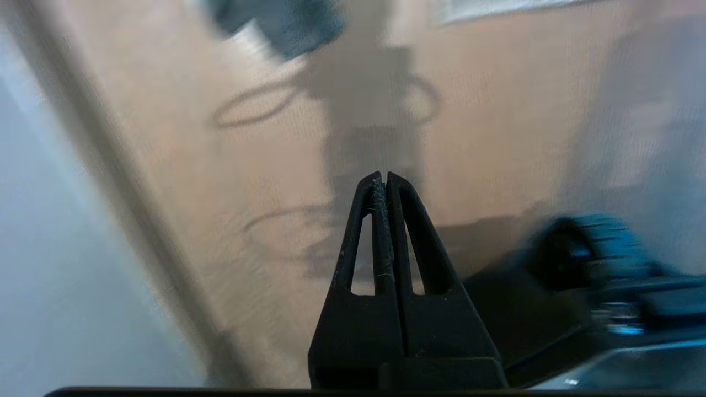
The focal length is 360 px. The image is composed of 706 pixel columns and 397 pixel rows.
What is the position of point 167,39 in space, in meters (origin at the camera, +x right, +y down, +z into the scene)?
(-0.204, -0.182, 0.391)

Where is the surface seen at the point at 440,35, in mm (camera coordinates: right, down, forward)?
(100, -195, 410)

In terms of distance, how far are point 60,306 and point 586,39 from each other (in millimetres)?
635

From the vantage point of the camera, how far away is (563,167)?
50.6cm

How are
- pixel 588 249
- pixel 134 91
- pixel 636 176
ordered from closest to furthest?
pixel 134 91 → pixel 588 249 → pixel 636 176

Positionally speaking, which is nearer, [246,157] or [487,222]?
[246,157]

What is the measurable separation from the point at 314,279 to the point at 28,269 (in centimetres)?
34.8

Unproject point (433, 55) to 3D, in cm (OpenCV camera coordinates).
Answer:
(9.3, -17.5, 42.2)

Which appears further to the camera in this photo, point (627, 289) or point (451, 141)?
point (451, 141)

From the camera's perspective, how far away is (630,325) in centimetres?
34.5

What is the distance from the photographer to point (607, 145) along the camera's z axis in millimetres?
493

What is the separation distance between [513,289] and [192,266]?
0.47 meters

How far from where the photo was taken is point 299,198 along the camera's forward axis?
504 mm

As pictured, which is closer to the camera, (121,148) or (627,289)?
(627,289)

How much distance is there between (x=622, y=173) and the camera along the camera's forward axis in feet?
1.69

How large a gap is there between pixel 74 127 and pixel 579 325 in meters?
0.55

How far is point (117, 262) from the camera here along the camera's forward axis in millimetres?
428

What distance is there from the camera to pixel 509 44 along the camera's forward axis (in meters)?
0.42

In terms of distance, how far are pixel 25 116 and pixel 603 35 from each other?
61.9cm

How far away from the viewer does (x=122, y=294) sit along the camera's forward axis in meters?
0.43

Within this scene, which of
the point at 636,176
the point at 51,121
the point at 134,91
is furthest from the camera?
the point at 636,176

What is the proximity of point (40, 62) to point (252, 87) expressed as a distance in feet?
0.66

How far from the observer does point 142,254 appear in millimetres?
454
